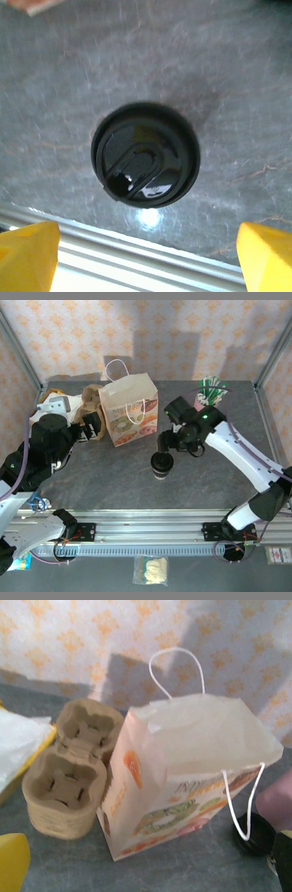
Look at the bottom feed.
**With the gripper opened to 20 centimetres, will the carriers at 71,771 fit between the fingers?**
Yes

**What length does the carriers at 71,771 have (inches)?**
9.3 inches

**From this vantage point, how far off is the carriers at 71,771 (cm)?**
39.5 centimetres

